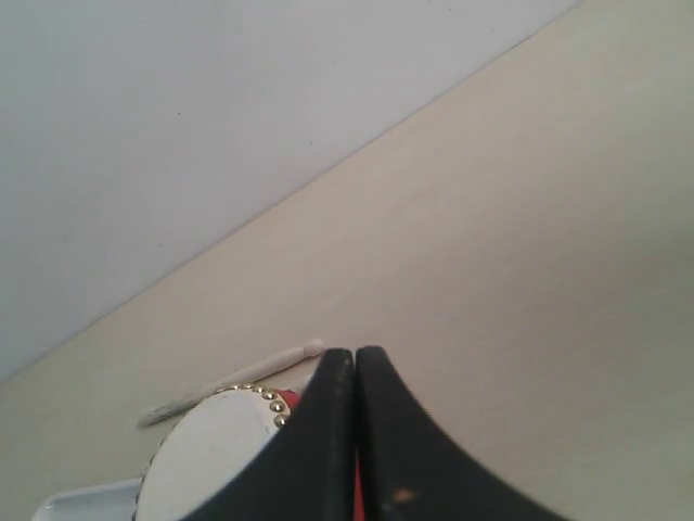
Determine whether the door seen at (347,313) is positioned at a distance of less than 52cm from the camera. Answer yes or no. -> I don't see the door anywhere in the frame.
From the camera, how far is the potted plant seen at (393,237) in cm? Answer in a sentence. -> I don't see a potted plant.
